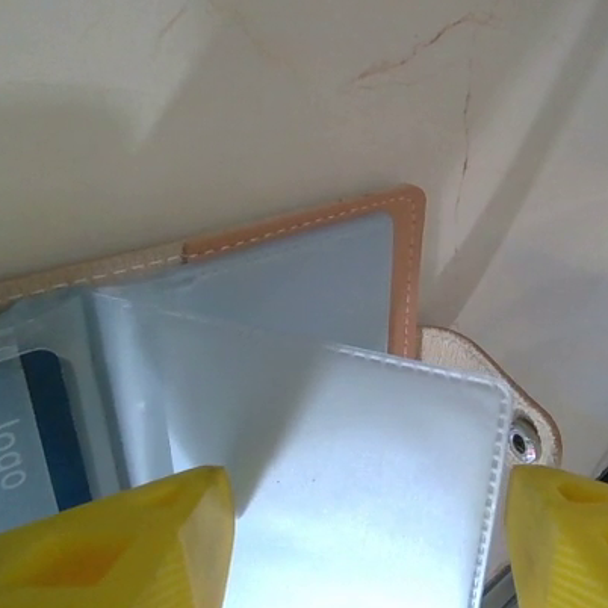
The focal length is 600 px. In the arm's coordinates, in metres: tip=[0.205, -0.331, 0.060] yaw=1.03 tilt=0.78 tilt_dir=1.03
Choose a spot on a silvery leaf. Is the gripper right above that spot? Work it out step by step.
Silvery leaf: pixel (374, 502)
Spot straight below the gripper: (369, 495)
Offset right in the image ≈ 0.000 m
Offset up in the image ≈ -0.002 m
Image right, in the arm's axes = (cos(yaw), sin(yaw)) = (cos(1.03), sin(1.03)) = (0.515, 0.857)
Image up, in the arm's axes = (-sin(yaw), cos(yaw)) = (-0.857, 0.515)
Move = offset right × image right + offset up × image up = 0.000 × (0.515, 0.857) + (-0.002) × (-0.857, 0.515) = (0.002, -0.001) m
New position = tip + move = (0.205, -0.331) + (0.002, -0.001) = (0.207, -0.332) m
Length of the move = √(0.002² + (-0.001)²) = 0.002 m
Lined up (within 0.02 m)? 0.002 < 0.02, so yes
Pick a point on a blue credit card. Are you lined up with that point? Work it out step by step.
Blue credit card: pixel (17, 442)
Spot straight below the gripper: (369, 495)
Offset right in the image ≈ -0.039 m
Offset up in the image ≈ 0.014 m
Image right, in the arm's axes = (cos(yaw), sin(yaw)) = (cos(1.03), sin(1.03)) = (0.515, 0.857)
Image up, in the arm's axes = (-sin(yaw), cos(yaw)) = (-0.857, 0.515)
Move = offset right × image right + offset up × image up = -0.039 × (0.515, 0.857) + 0.014 × (-0.857, 0.515) = (-0.032, -0.026) m
New position = tip + move = (0.205, -0.331) + (-0.032, -0.026) = (0.173, -0.357) m
Length of the move = √((-0.032)² + (-0.026)²) = 0.041 m
Lined up (within 0.02 m)? 0.041 ≥ 0.02, so no
